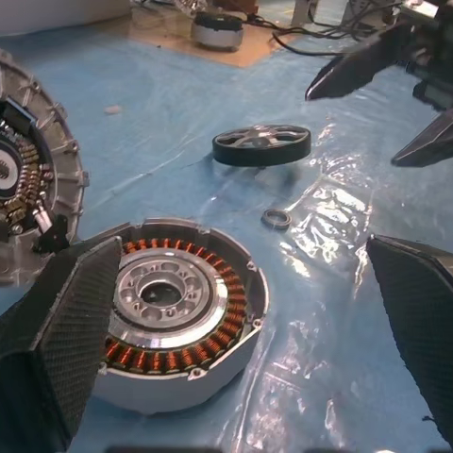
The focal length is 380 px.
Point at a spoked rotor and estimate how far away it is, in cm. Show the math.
Pixel: (260, 144)
Endpoints: (212, 145), (310, 145)
Size in the image = 310 - 212 = 98 px
True size ≈ 7.9 cm
Distance = focal length * true size / size in the image = 380 * 7.9 / 98 = 30.6 cm
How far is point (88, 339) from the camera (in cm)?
7.9
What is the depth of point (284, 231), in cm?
27.1
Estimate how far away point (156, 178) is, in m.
0.31
